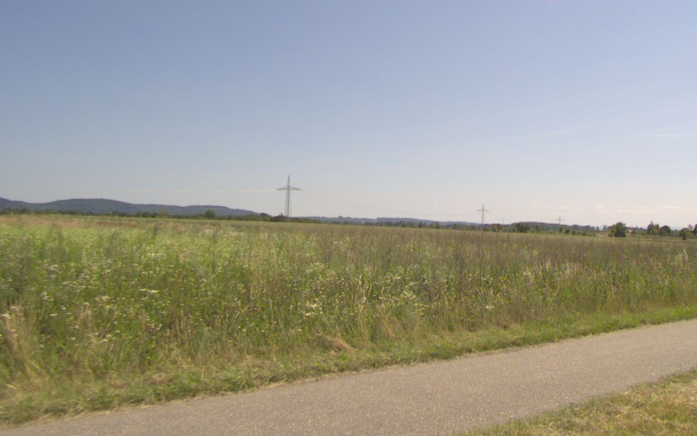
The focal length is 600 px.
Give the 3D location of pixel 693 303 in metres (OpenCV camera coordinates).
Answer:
(9.55, 2.26, 15.72)

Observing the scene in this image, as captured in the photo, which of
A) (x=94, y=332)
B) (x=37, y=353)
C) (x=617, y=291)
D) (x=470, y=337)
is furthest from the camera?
(x=617, y=291)

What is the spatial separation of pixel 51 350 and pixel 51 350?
1.15m

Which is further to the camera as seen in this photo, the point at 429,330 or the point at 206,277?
the point at 206,277

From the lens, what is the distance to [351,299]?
1161 cm

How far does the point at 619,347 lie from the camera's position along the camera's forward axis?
980 cm

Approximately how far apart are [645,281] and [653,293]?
89 cm

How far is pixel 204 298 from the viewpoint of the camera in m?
12.6

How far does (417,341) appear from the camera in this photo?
967 centimetres

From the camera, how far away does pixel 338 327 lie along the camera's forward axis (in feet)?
31.9

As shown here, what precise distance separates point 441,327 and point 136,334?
4976 millimetres

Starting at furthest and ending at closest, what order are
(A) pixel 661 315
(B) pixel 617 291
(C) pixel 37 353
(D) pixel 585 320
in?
(B) pixel 617 291 → (A) pixel 661 315 → (D) pixel 585 320 → (C) pixel 37 353

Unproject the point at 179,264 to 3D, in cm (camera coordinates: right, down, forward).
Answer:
(-449, 120, 1671)

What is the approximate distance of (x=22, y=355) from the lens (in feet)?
28.6

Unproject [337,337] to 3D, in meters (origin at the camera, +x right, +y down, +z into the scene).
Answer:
(-0.16, 1.78, 9.32)

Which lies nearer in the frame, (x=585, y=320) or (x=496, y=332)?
(x=496, y=332)

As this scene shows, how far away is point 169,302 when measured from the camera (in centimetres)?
1215

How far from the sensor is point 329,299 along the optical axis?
12.5 meters

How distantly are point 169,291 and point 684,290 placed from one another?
13.6 meters

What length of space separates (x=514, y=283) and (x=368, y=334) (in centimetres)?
609

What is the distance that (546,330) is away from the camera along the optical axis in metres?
10.8

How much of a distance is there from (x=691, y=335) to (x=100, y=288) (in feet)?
37.9

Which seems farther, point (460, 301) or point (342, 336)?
point (460, 301)
